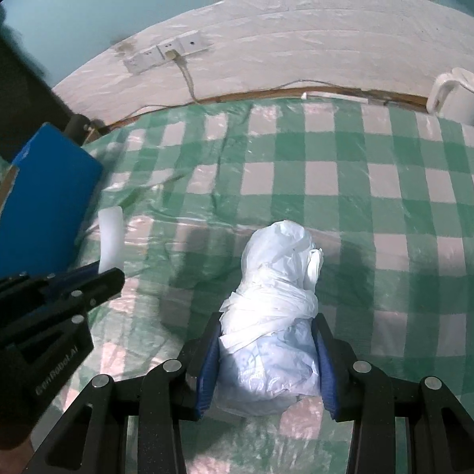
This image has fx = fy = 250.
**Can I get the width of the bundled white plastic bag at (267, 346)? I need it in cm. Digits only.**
3.8

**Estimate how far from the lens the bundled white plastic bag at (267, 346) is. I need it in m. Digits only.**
0.087

